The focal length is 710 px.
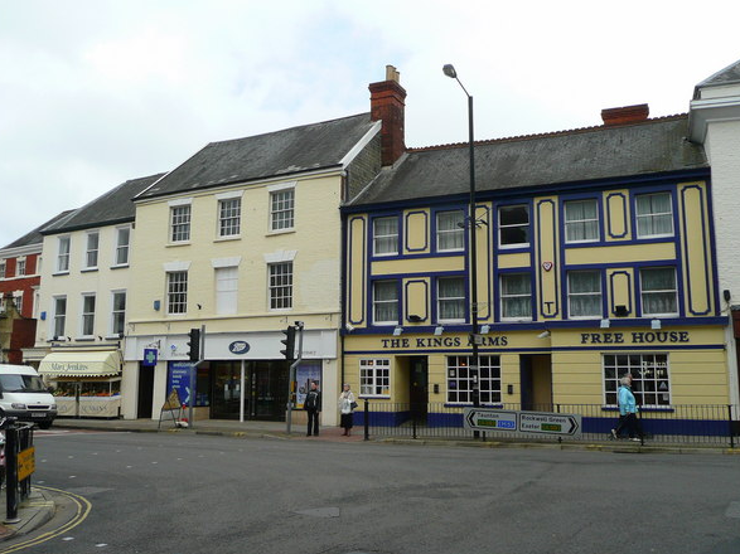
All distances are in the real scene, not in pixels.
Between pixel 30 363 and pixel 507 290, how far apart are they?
23.7 meters

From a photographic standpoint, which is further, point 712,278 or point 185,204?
point 185,204

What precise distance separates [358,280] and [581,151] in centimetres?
929

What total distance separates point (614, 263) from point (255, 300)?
531 inches

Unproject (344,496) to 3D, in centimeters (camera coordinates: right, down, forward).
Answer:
(-37, 325, 1059)

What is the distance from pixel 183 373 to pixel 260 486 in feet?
61.0

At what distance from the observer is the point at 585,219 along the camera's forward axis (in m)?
23.6

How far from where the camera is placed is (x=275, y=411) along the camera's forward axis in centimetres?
2770

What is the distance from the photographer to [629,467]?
13.7 meters

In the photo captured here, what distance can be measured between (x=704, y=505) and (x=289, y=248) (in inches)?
798

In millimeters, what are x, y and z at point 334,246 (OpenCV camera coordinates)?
(-1331, -1166, 26927)

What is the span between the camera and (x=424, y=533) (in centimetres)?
810

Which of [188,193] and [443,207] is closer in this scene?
[443,207]

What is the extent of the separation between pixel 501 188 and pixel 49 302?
2295 centimetres

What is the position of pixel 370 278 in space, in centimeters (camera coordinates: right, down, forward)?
(0, 7, 2628)

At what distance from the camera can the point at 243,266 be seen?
28571 mm

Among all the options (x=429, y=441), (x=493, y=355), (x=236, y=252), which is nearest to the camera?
(x=429, y=441)

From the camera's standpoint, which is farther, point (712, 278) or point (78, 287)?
point (78, 287)

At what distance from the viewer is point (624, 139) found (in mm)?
25465

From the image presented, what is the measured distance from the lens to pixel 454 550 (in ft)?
23.9

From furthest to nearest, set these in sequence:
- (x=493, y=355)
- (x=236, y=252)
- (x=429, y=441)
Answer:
1. (x=236, y=252)
2. (x=493, y=355)
3. (x=429, y=441)

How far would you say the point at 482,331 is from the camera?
24240 millimetres

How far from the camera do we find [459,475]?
41.9 ft
